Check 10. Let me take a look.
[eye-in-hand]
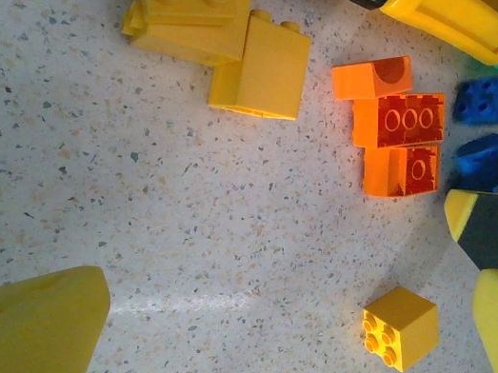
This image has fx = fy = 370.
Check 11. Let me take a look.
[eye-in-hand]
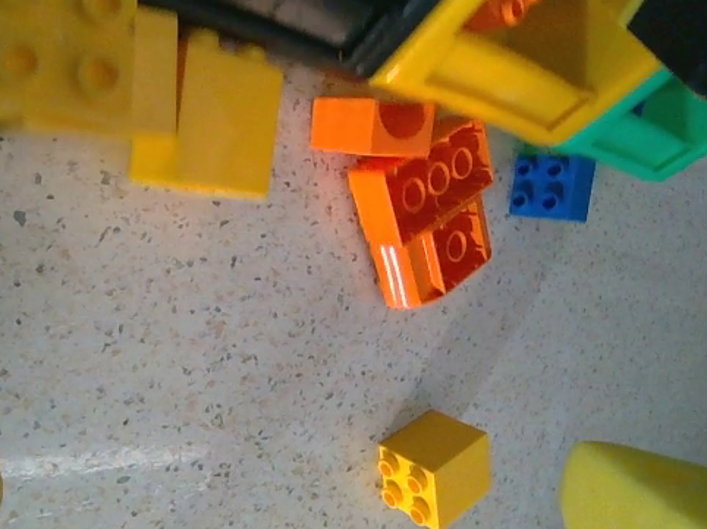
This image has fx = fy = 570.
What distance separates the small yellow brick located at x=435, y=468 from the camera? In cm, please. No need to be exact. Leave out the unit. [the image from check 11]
24
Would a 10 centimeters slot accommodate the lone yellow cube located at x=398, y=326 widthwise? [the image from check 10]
Yes.
